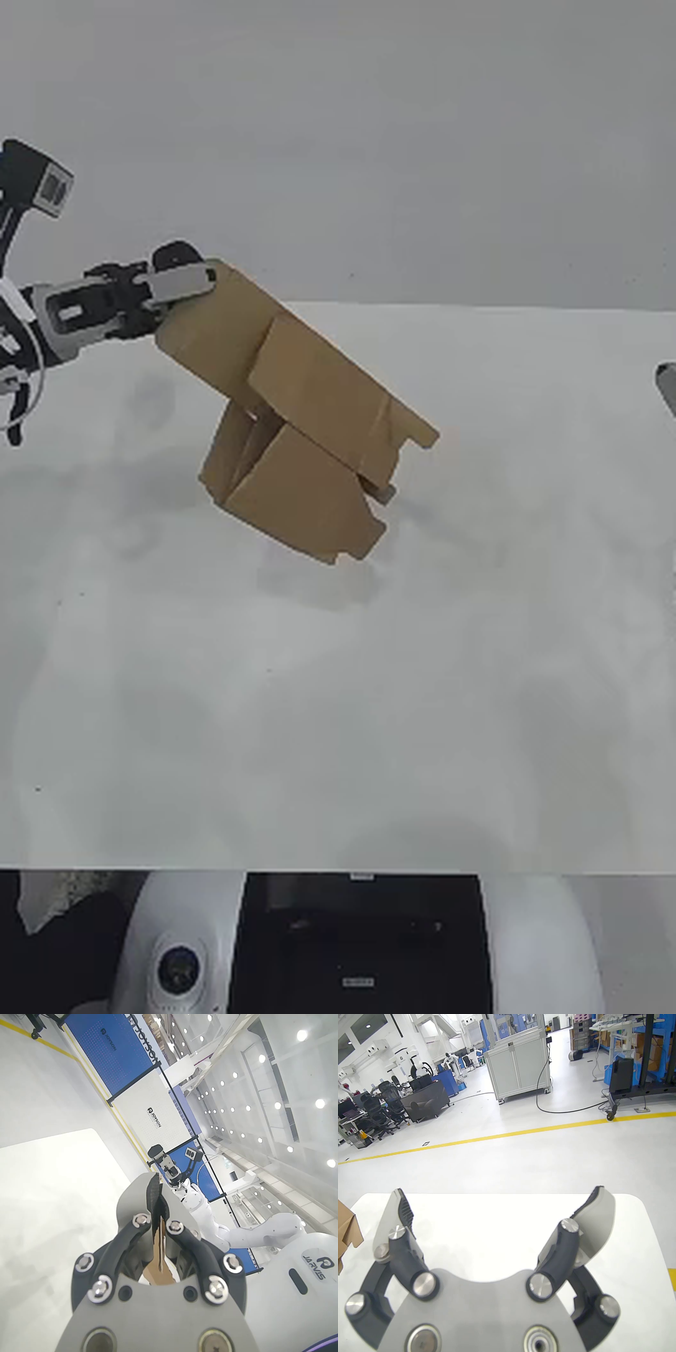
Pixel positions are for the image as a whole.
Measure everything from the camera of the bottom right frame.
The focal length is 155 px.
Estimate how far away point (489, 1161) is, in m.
1.69
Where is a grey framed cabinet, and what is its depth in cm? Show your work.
Pixel: (514, 1069)
Edges: (485, 1059), (548, 1054)
Apparent size = sqrt((548 - 485)**2 + (1059 - 1054)**2) = 63 px
True size ~ 87.0 cm
Depth = focal length * true size / apparent size = 155 * 87.0 / 63 = 214.0 cm
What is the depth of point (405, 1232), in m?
0.08
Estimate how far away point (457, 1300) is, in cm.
5.1
